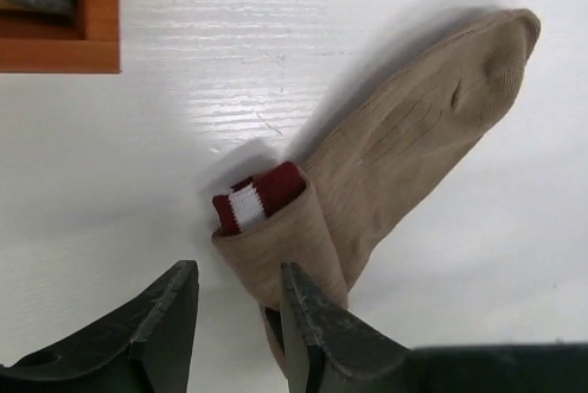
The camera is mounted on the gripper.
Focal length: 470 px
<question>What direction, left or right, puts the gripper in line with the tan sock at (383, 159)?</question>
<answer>That's right.</answer>
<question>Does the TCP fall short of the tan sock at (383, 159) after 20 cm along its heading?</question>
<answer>No.</answer>
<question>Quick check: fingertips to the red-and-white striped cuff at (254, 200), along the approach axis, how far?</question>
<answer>Looks like 3.5 cm.</answer>
